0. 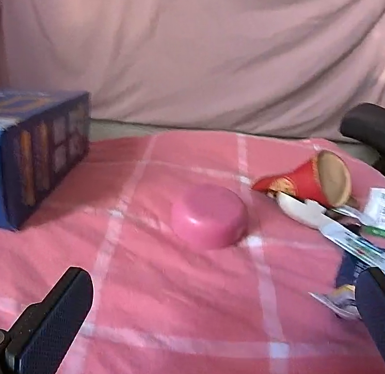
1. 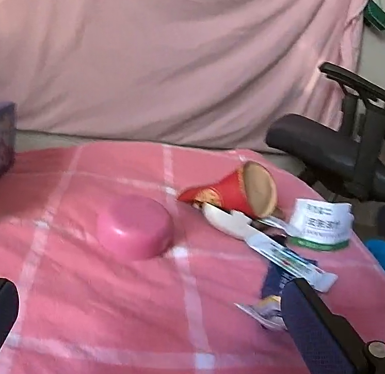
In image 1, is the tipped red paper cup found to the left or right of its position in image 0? left
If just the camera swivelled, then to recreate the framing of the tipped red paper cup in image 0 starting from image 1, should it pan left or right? left
